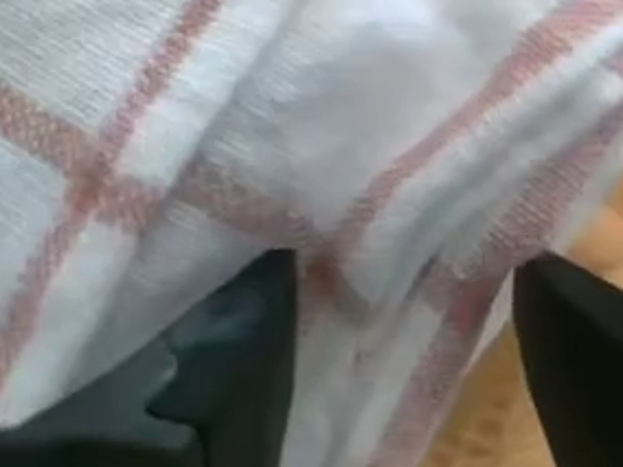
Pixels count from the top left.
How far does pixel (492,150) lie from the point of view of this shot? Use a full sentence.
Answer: Pixel (492,150) appears at a camera distance of 10.4 cm.
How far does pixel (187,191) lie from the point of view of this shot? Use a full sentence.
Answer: Pixel (187,191) appears at a camera distance of 11.3 cm.
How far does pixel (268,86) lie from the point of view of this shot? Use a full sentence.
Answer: Pixel (268,86) appears at a camera distance of 10.8 cm.
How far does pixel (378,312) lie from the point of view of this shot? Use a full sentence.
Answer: Pixel (378,312) appears at a camera distance of 11.4 cm.
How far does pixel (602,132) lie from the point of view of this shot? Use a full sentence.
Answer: Pixel (602,132) appears at a camera distance of 10.5 cm.
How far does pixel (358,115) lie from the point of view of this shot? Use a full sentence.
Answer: Pixel (358,115) appears at a camera distance of 10.9 cm.
